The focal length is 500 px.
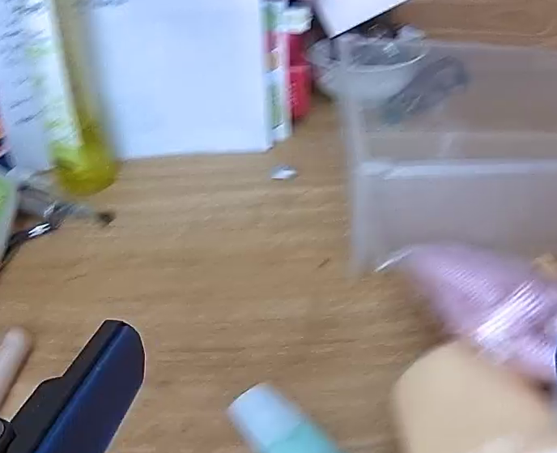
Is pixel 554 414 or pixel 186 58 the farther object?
pixel 186 58

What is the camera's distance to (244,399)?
207mm

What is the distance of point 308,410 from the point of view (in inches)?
8.45

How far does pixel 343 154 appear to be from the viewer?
0.360 meters

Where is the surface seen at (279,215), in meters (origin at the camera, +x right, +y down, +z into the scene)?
(0.001, -0.007, 0.314)

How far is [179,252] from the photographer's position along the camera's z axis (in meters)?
0.293

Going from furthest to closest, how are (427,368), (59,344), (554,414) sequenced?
(59,344) > (427,368) > (554,414)

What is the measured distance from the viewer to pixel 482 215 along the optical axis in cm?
22.8

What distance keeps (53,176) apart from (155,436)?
0.695 ft

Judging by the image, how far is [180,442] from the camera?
8.09 inches

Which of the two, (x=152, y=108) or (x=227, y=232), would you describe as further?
(x=152, y=108)

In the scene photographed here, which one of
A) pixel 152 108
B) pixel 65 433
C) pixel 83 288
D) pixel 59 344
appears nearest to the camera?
pixel 65 433

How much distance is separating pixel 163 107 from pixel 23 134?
108 mm

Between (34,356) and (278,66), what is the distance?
24.3cm

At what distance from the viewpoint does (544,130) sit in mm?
365

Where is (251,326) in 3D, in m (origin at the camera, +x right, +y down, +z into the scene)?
(-0.014, 0.051, 0.252)

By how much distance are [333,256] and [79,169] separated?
0.578 ft

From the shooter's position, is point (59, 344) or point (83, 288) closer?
point (59, 344)

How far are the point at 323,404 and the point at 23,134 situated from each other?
0.901ft

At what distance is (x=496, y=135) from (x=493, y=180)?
0.181m

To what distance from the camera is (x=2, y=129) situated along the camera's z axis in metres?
0.320

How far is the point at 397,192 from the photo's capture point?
0.216 meters

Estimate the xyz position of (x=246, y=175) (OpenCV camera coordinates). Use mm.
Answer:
(-22, -35, 346)
